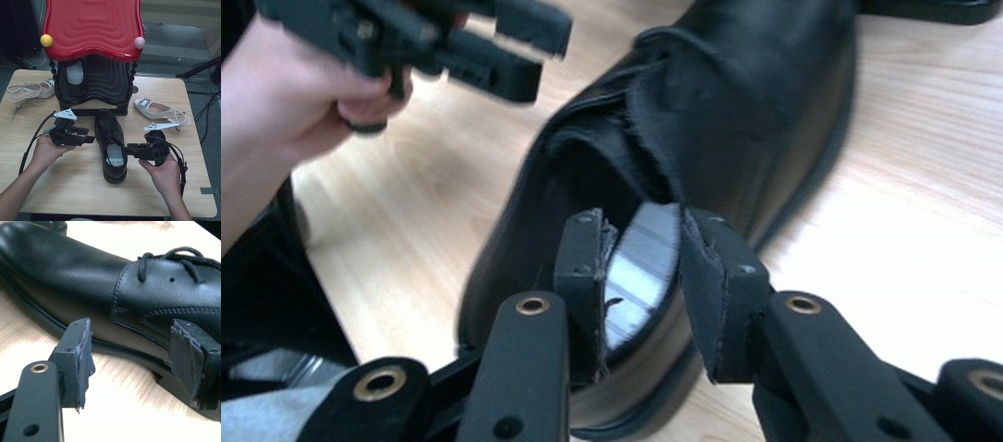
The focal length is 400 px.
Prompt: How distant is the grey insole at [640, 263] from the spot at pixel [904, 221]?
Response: 0.124 m

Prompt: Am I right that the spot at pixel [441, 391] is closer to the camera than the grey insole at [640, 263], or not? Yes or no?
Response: yes

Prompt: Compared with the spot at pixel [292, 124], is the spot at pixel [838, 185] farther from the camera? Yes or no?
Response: no

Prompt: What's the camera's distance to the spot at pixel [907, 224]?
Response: 0.175 m

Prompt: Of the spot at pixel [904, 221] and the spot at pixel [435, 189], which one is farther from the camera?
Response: the spot at pixel [435, 189]

